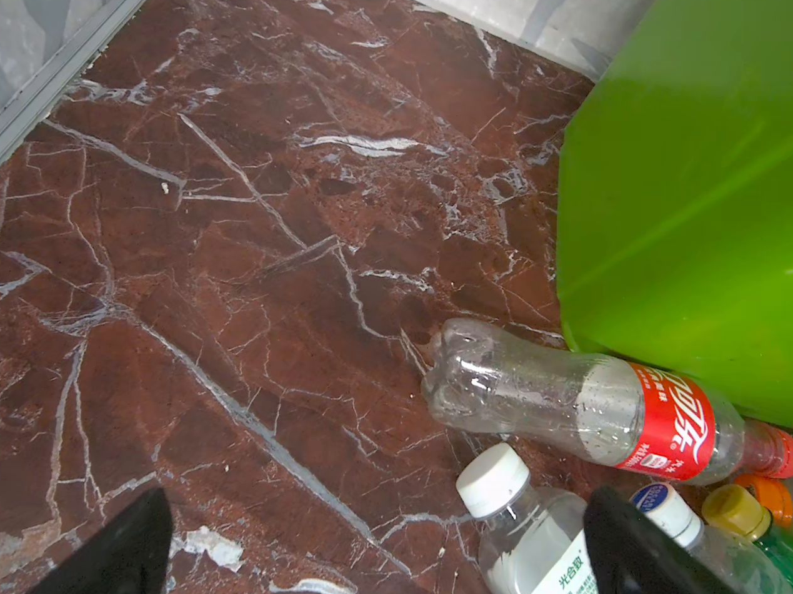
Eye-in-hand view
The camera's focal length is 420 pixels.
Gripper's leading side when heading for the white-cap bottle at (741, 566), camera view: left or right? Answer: right
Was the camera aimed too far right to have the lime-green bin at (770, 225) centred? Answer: no
